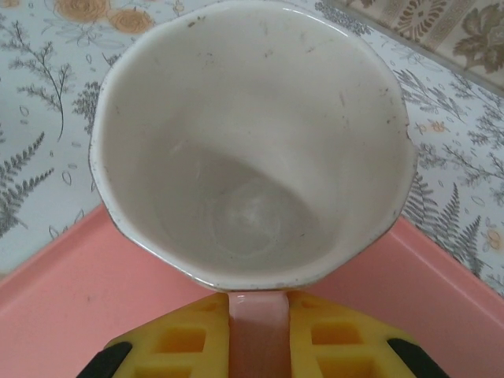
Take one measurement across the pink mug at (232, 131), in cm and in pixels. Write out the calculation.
True size ≈ 8.2 cm
Edges: (117, 61), (389, 227)
Size in the image = √((389 - 117)² + (227 - 61)²) = 319 px
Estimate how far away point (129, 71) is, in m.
0.083
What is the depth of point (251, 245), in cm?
13.3
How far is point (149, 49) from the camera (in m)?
0.086
